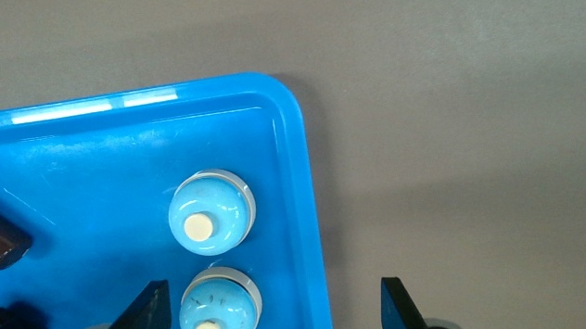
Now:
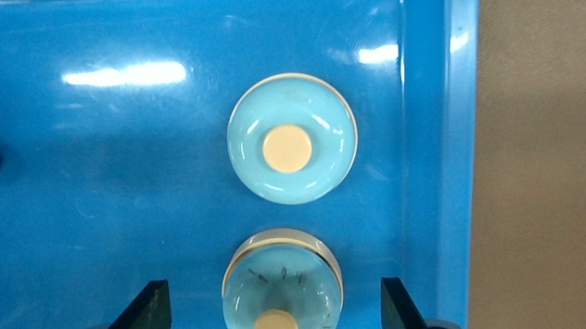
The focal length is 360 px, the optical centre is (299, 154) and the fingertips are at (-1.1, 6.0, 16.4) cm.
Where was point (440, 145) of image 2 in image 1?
[295, 215]
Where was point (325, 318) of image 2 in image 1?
[240, 324]
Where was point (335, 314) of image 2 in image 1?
[248, 321]
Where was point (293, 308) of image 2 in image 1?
[217, 319]
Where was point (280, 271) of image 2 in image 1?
[209, 297]
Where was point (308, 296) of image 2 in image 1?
[227, 311]
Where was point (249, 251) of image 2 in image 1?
[194, 284]
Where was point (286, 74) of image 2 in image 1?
[201, 174]
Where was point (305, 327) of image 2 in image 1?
out of view
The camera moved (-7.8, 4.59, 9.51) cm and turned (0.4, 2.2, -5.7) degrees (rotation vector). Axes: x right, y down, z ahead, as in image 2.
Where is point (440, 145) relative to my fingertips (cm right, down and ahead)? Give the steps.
Match in image 1: (295, 215)
Lens distortion: small
Corrected for the turn = (295, 215) rotated by (-0.4, -2.2, 5.7) degrees = (275, 216)
Disparity in x = 275 - 440 = -165 px
Pixels from centre = 275 - 299 = -24 px
Depth = (focal length * move right - pixels from centre * move ahead) / disparity = (360 * (-7.8) - (-24) * 9.51) / (-165) = (-2808 - (-228.24)) / (-165) = -2579.76 / (-165) = 15.6 cm
Right of the camera = (x - centre x) * depth / focal length = (440 - 299) * 15.6 / 360 = 6.1 cm
Down from the camera = (y - centre y) * depth / focal length = (145 - 154) * 15.6 / 360 = -0.4 cm
From the fingertips = (right, down, depth) - fingertips = (6.1, -0.4, 15.6) - (-1.1, 6.0, 16.4) = (7.2, -6.4, -0.8) cm
Would closing now pinch that exact spot? no
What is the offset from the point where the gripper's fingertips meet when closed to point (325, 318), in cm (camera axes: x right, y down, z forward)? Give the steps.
Match in image 1: (240, 324)
Lens distortion: small
Corrected for the turn = (240, 324) rotated by (-0.4, -2.2, 5.7) degrees = (209, 321)
Disparity in x = 209 - 325 = -116 px
Pixels from centre = 209 - 299 = -90 px
Depth = (focal length * move right - pixels from centre * move ahead) / disparity = (360 * (-7.8) - (-90) * 9.51) / (-116) = (-2808 - (-855.9)) / (-116) = -1952.1 / (-116) = 16.8 cm
Right of the camera = (x - centre x) * depth / focal length = (325 - 299) * 16.8 / 360 = 1.2 cm
Down from the camera = (y - centre y) * depth / focal length = (318 - 154) * 16.8 / 360 = 7.7 cm
From the fingertips = (right, down, depth) - fingertips = (1.2, 7.7, 16.8) - (-1.1, 6.0, 16.4) = (2.3, 1.7, 0.4) cm
Would closing now pinch that exact spot? no
